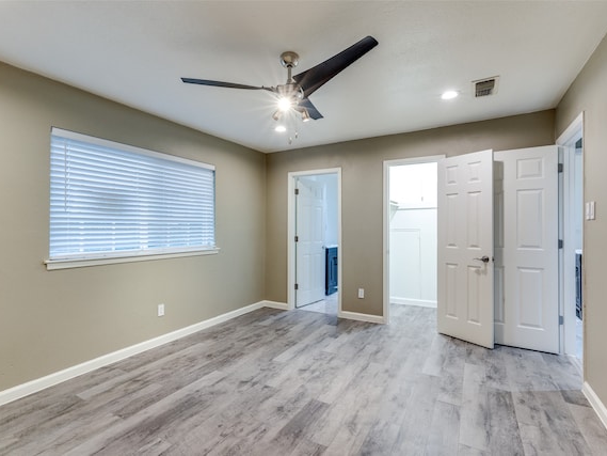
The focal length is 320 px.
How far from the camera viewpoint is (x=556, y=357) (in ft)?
10.3

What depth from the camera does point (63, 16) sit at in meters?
1.81

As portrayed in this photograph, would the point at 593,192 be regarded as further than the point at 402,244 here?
No

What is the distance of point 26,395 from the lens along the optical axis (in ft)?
7.68

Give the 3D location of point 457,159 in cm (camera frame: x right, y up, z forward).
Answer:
(169, 75, 359)

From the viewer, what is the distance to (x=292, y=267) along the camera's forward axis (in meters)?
4.94

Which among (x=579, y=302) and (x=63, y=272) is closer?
(x=63, y=272)

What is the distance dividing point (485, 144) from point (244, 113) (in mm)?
2676

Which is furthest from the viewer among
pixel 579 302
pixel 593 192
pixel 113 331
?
pixel 579 302

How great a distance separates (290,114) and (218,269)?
217 cm

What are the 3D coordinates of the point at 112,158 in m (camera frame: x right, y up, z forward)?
(-1.82, 0.66, 3.00)

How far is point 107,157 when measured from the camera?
9.69 ft

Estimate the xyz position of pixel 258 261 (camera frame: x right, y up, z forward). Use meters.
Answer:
(-0.71, -0.52, 4.98)

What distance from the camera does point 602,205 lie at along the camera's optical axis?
2.14 meters

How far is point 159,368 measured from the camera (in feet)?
9.25

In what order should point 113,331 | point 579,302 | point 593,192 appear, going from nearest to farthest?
point 593,192 < point 113,331 < point 579,302

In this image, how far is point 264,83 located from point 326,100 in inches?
26.2

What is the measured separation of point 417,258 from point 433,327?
1.31 meters

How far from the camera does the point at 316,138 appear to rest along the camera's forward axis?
432cm

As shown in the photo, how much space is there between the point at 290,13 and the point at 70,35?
4.63 ft

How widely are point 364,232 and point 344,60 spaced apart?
2.79 meters

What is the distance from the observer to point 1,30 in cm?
192

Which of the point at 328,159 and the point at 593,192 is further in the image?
the point at 328,159
